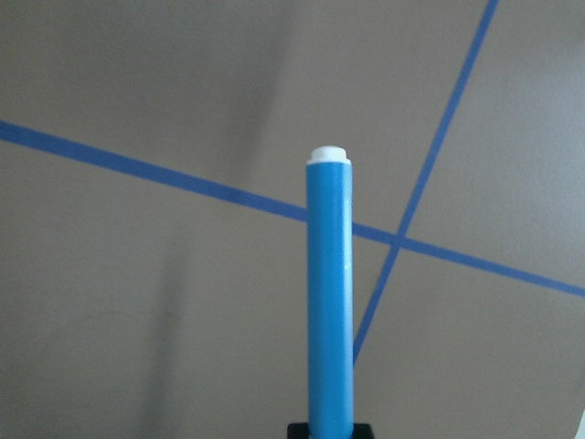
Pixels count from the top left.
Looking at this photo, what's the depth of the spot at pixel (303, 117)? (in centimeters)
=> 28.8
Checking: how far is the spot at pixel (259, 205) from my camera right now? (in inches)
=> 11.4
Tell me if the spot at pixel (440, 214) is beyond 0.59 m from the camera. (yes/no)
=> No.
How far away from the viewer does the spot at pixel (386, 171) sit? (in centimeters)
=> 32.8
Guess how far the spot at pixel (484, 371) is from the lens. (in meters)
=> 0.447
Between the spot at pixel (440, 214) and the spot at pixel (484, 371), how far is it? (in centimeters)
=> 20.2
